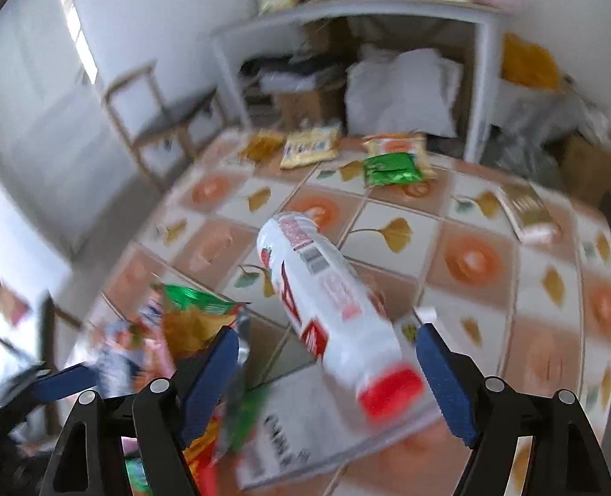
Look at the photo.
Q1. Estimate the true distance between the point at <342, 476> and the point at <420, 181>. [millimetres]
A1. Best guess: 339 mm.

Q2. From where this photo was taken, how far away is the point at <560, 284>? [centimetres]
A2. About 19.7 cm.

